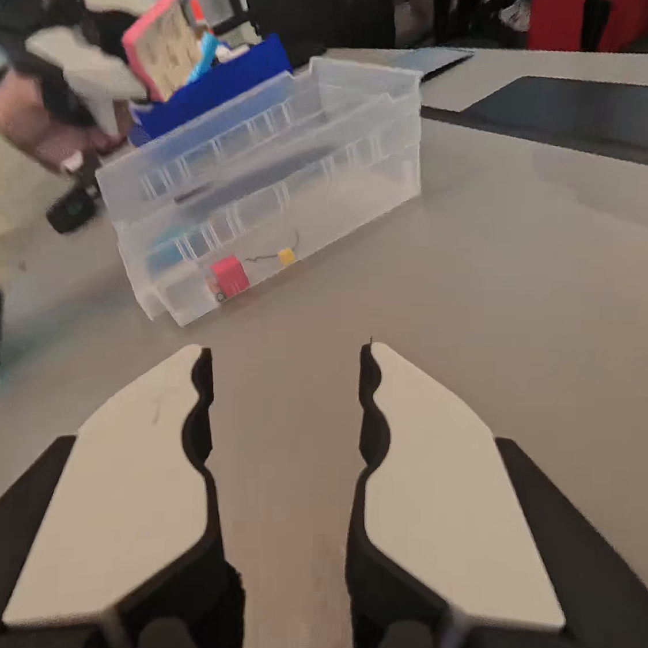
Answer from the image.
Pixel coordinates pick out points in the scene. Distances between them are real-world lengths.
Determine the distance from the point at [231, 626] to the point at [572, 576]. Reply in plain English. The distance from the point at [231, 626] to the point at [572, 576] is 8.0 inches.
Determine the distance from the point at [5, 103] to the point at [351, 119]. Reply in plain English. The distance from the point at [5, 103] to the point at [351, 119] is 10.8 inches.
Determine the distance from the point at [567, 462] to the point at [369, 519]. Reply in plain English. The distance from the point at [567, 462] to the point at [369, 519] is 8.0 inches.
how far past the point at [572, 576] is the point at [5, 103], depth-wise
Reply in plain English. The point at [5, 103] sits deeper in the scene than the point at [572, 576], by 12.2 inches.
For this photo, is the point at [397, 31] or the point at [369, 519] closer to the camera? Reply in plain English. Of the point at [369, 519] and the point at [397, 31], the one nearer the lens is the point at [369, 519].
Which one is closer up, the point at [351, 119] or the point at [567, 462]? Reply in plain English. Comparing the point at [351, 119] with the point at [567, 462], the nearer to the camera is the point at [567, 462].
What distance is the point at [231, 626] from the camera at? Reply in plain English. In this image, the depth of the point at [231, 626] is roughly 8.3 inches.
